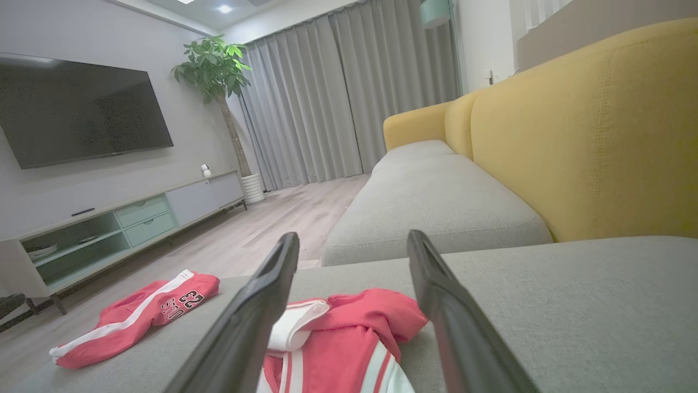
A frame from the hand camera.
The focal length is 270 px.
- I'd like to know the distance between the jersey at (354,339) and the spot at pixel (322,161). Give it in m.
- 3.98 metres
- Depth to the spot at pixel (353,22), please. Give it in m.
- 3.39 metres
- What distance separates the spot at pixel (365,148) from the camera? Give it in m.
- 3.88 metres
